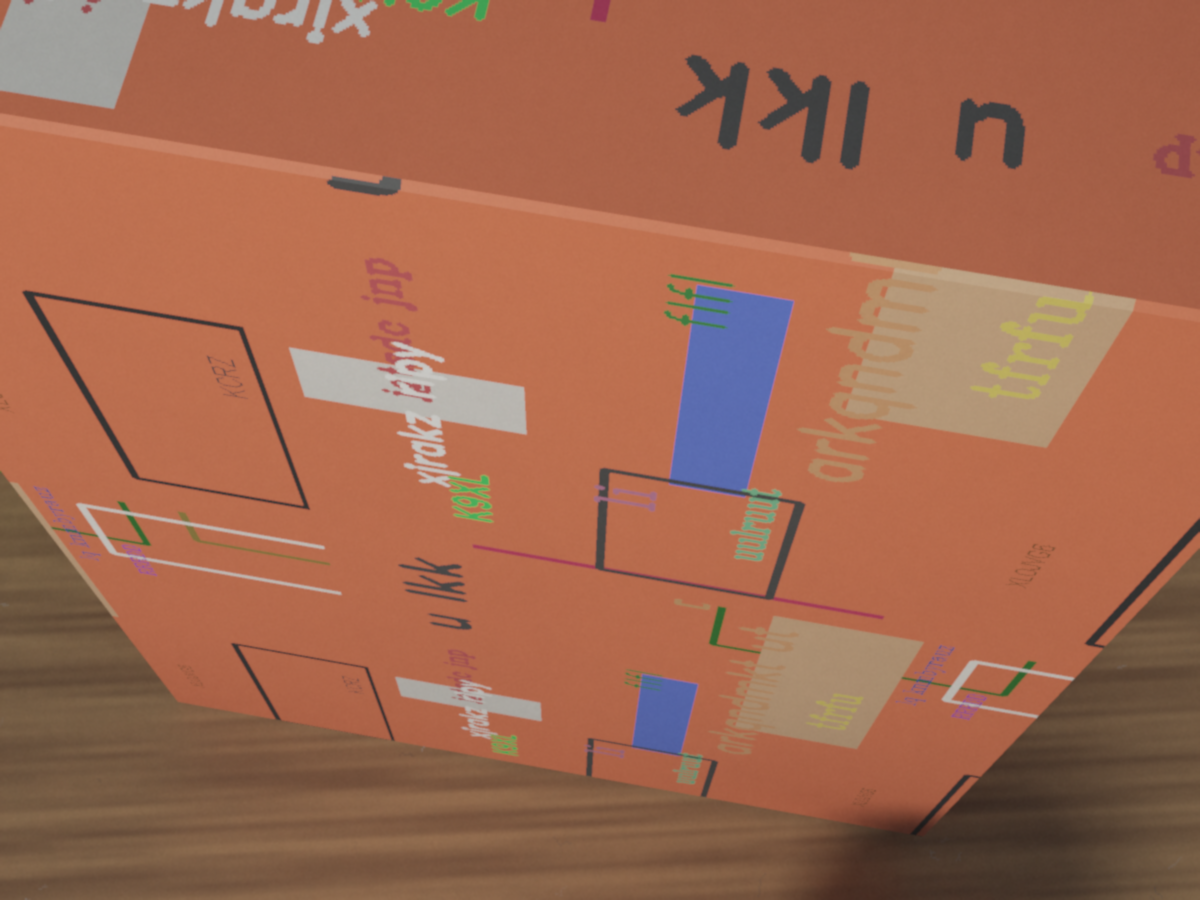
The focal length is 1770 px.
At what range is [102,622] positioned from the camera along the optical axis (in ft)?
1.228

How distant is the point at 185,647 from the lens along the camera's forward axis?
12.80 inches

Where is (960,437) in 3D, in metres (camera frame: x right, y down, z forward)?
(0.038, -0.001, 0.187)

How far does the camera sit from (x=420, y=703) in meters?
0.332

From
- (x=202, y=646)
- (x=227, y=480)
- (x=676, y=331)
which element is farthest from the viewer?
(x=202, y=646)

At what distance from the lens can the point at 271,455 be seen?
22.8 centimetres

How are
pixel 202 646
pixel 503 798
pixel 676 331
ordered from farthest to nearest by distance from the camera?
pixel 503 798 > pixel 202 646 > pixel 676 331

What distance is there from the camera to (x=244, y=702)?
1.171 feet

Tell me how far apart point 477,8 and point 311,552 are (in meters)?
0.114

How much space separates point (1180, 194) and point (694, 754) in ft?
0.626

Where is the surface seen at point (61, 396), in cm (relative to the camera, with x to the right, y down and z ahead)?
(-6.8, -0.7, 22.2)

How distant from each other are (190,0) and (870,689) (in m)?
0.155

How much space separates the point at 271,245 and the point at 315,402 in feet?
0.122

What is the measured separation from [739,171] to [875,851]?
8.98 inches

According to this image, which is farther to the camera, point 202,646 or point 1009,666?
point 202,646

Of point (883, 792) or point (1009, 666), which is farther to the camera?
point (883, 792)

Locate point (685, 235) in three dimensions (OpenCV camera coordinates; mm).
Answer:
(8, -19, 159)

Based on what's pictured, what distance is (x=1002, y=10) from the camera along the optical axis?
169 mm

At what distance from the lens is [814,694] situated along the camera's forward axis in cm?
28.1

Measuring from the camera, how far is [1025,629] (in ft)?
0.777

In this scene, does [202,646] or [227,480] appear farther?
[202,646]

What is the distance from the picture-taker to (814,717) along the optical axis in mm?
293

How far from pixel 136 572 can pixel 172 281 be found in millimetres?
111
